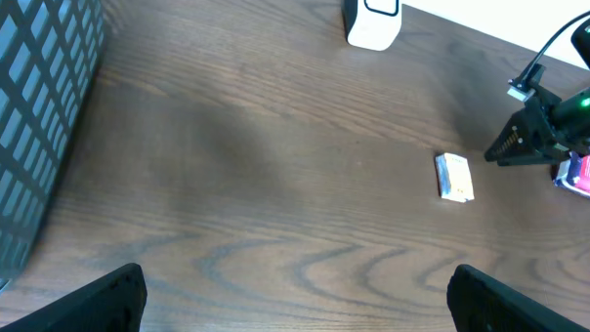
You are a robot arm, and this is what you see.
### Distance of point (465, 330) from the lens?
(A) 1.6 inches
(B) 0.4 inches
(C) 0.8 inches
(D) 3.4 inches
(D)

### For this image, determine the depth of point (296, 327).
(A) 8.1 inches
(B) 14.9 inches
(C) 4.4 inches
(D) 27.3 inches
(B)

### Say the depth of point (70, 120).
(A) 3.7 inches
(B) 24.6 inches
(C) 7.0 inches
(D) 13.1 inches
(D)

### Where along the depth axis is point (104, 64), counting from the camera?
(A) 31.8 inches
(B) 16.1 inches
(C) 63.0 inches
(B)

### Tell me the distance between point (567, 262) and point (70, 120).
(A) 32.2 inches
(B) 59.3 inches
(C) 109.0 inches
(A)

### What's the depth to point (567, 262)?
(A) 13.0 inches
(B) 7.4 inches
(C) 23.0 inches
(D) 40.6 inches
(C)

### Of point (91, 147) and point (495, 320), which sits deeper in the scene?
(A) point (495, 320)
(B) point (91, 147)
(B)

